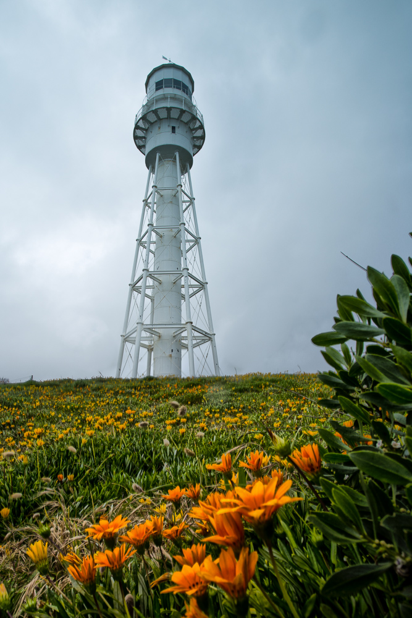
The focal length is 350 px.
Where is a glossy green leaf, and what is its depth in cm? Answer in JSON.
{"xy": [354, 578], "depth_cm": 35.0}
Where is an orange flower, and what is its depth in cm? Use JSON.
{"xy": [262, 503], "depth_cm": 36.6}
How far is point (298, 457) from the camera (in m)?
0.424
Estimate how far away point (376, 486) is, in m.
0.357
